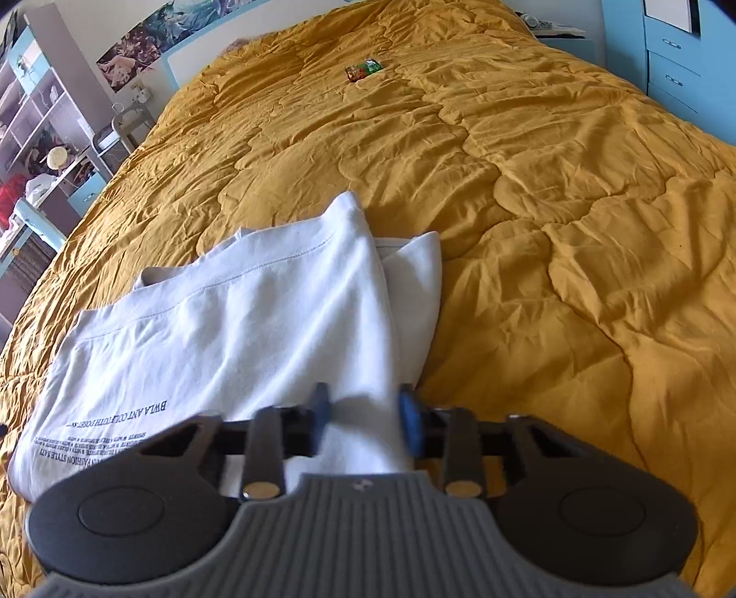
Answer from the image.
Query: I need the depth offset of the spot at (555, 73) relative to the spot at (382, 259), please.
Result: 20.2 cm more distance.
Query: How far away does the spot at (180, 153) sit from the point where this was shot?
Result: Looks like 84.0 cm.
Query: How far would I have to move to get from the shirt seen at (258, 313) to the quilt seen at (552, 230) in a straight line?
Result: Approximately 23.0 cm.
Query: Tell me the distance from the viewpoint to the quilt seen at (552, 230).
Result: Approximately 22.4 cm.
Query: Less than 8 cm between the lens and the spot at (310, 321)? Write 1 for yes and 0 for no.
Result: 0
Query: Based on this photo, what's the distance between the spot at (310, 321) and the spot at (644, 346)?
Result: Estimated: 19.8 cm.
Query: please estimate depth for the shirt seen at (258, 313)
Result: Its depth is about 25.3 cm.
